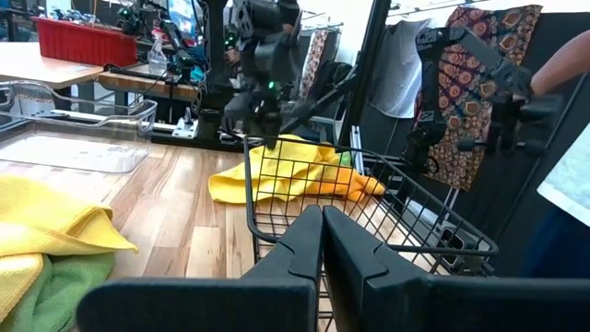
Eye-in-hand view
Question: Depth comparison between the spot at pixel 526,187 and the spot at pixel 260,195: which is farther?
Answer: The spot at pixel 526,187, by depth.

Question: Depth comparison between the spot at pixel 205,86 and the spot at pixel 491,190: which is farther?
Answer: The spot at pixel 491,190, by depth.

Question: Depth comparison between the spot at pixel 408,74 and the spot at pixel 273,150: which is farther?
Answer: The spot at pixel 408,74, by depth.

Question: Estimate how far from the lens the spot at pixel 518,197 is. In m, please.
Answer: Around 2.0 m.

Question: Distance, the spot at pixel 205,86 to the spot at pixel 273,150 (m)?
Answer: Approximately 0.2 m.

Question: Judging from the image, how far is the spot at pixel 491,190 from the spot at pixel 526,187 (m)?
Answer: I get 0.3 m.

